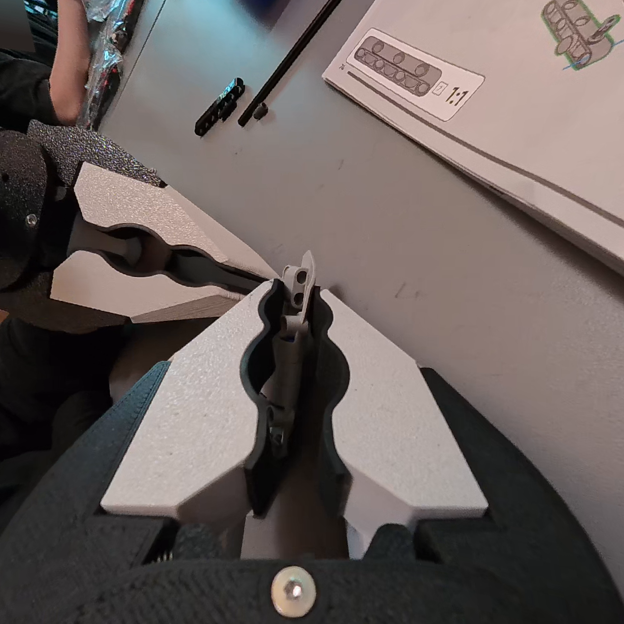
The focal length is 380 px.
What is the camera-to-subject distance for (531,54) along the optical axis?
0.124m

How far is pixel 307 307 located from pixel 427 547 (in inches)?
3.41

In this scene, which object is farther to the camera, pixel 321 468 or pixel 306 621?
pixel 321 468

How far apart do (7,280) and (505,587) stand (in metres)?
0.207

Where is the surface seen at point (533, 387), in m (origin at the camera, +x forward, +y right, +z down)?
(0.102, 0.057, 0.020)

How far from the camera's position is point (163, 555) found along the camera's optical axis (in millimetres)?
58

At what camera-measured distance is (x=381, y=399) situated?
0.084 meters

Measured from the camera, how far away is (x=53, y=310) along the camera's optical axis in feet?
0.552

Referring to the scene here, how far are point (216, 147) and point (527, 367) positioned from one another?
25.3cm

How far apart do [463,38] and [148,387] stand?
163mm

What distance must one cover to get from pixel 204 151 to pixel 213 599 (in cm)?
29.8

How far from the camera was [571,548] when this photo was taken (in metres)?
0.059

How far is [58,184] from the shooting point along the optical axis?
0.171m

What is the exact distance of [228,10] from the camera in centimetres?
33.5

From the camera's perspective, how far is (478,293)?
0.119 m

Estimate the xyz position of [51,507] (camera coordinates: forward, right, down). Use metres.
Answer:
(0.060, -0.043, 0.032)

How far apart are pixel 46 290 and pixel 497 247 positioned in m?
0.184

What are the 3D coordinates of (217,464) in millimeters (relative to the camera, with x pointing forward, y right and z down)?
(68, -17, 28)

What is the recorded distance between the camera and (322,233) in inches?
6.89

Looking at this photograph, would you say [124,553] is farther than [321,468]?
No
